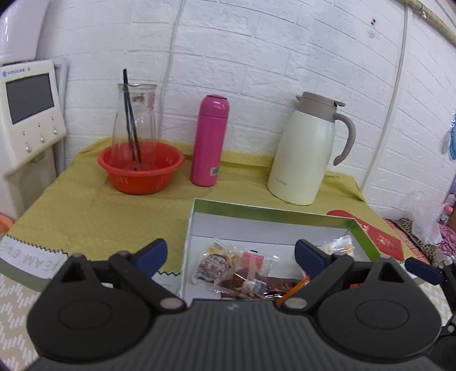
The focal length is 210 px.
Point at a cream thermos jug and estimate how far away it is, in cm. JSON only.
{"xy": [304, 148], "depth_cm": 43.9}
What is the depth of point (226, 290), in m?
0.223
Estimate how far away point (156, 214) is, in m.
0.345
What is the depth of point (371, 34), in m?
0.397
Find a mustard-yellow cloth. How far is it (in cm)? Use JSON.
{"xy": [81, 214], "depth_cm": 29.1}
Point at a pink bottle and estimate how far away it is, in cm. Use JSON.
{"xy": [214, 108], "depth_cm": 39.8}
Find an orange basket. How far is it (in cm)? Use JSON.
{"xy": [130, 182], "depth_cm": 35.1}
